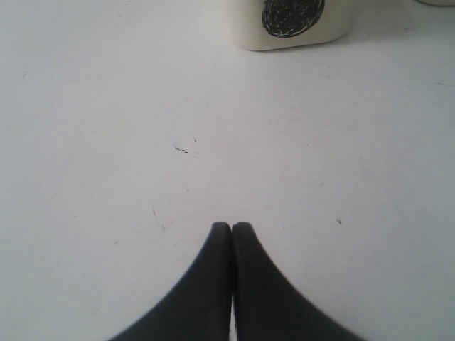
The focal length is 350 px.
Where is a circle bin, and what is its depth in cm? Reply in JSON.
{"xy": [288, 21], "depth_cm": 33.5}
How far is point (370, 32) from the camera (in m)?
0.40
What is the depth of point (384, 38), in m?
0.39
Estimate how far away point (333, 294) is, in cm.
23.1
